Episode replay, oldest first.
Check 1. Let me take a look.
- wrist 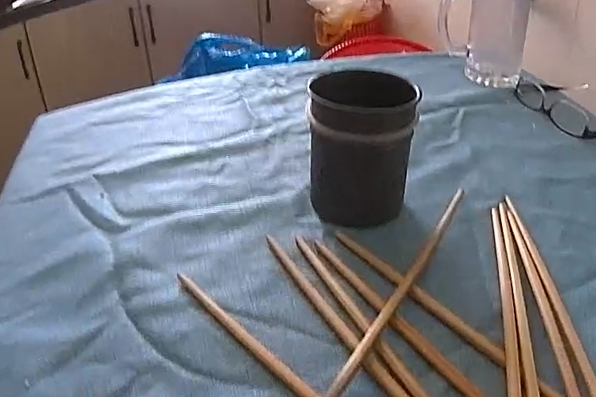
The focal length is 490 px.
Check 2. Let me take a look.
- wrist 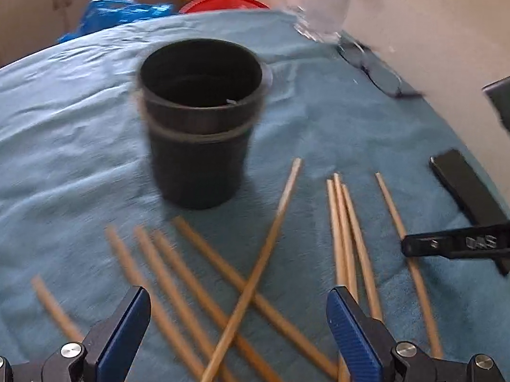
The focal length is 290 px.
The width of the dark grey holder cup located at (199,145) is 2.6 inches.
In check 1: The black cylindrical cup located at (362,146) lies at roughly 12.7 inches from the camera.
